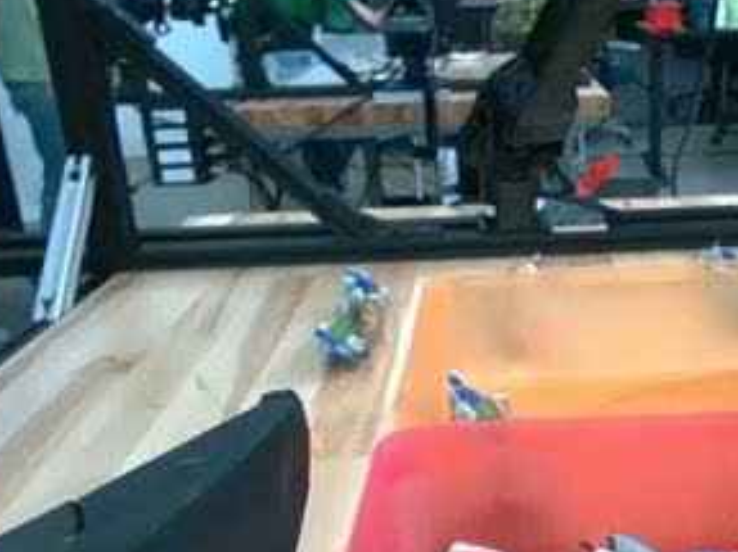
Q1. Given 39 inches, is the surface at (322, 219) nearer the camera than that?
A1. Yes.

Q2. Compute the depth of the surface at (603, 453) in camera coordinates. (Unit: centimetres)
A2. Approximately 31.5 centimetres.

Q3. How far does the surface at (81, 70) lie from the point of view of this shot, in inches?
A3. Depth: 28.9 inches.

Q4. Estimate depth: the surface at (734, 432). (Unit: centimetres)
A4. Around 30.3 centimetres.

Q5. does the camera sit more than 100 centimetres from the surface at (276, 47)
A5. Yes.

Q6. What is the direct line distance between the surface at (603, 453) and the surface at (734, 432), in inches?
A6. approx 2.0 inches

